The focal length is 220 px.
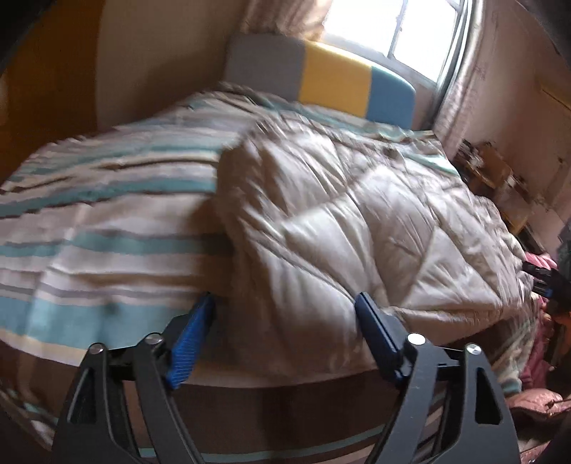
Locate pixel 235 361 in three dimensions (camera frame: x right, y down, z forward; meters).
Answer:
(-0.039, 0.093, 0.145)

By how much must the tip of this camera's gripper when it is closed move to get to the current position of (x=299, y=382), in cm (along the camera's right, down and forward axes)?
(1.0, 7.5, 1.2)

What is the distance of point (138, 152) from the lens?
31.3 cm

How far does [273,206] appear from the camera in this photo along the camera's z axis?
13.5 centimetres

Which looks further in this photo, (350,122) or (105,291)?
(350,122)

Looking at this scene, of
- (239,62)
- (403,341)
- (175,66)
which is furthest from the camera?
(175,66)

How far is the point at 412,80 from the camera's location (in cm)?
110.6

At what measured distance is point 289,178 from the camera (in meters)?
0.15

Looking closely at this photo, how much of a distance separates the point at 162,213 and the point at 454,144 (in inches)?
74.24

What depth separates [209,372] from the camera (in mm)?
134

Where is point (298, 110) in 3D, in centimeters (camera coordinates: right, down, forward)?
(5.5, -57.6, 87.8)

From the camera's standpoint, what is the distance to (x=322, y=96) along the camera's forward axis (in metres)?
0.92

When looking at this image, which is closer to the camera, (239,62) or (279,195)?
(279,195)

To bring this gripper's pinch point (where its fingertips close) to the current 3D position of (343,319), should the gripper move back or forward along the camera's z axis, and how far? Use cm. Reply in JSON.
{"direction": "back", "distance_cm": 3.0}

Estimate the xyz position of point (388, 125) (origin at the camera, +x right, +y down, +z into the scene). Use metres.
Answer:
(0.587, -0.646, 1.050)

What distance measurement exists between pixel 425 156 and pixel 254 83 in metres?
0.94

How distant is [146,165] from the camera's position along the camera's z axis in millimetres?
286

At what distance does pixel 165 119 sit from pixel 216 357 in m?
0.63

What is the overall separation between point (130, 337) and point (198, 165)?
26.8 centimetres

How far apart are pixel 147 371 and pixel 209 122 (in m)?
0.62

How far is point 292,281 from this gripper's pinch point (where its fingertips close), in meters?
0.03

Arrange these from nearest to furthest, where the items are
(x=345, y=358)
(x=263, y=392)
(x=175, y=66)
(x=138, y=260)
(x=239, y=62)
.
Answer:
1. (x=345, y=358)
2. (x=263, y=392)
3. (x=138, y=260)
4. (x=239, y=62)
5. (x=175, y=66)

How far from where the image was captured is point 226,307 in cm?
17.1

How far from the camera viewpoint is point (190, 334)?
77 mm

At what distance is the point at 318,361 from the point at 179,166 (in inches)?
12.62

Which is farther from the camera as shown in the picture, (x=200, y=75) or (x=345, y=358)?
(x=200, y=75)

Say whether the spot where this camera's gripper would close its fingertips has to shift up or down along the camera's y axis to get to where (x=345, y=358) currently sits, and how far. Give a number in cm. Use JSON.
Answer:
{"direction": "down", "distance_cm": 2.9}
